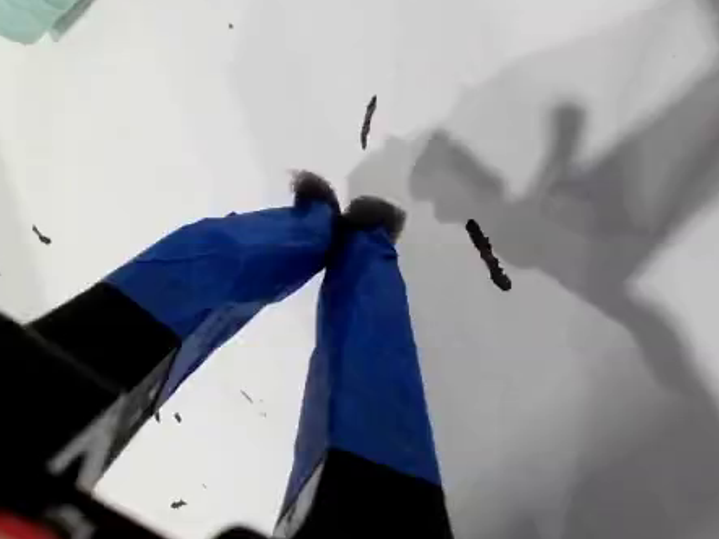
<question>Are the camera and the spot at (622, 120) separated by more than 17 cm? (yes/no)</question>
<answer>no</answer>
<question>From the camera, how far is the spot at (614, 487)? I need it in cm.</question>
<answer>approx. 15.3 cm</answer>
<question>Would the spot at (609, 367) be more than 30 cm from the camera in this shot? (yes/no)</question>
<answer>no</answer>
<question>Work out how far the spot at (672, 320) is from the camera's viewpoint. I need it in cm.</question>
<answer>approx. 13.9 cm</answer>
<question>Say how far the spot at (714, 471) is from the spot at (609, 367). I need it in cm.</question>
<answer>approx. 2.4 cm</answer>
<question>Tell me the distance between the camera and the spot at (624, 361). I need it in cm.</question>
<answer>approx. 14.6 cm</answer>
<question>Quick one: depth of the spot at (714, 471)? I need it in cm.</question>
<answer>approx. 14.0 cm</answer>
<question>What's the spatial distance between the spot at (622, 120) and the spot at (672, 320)? I need it in cm.</question>
<answer>approx. 3.5 cm</answer>
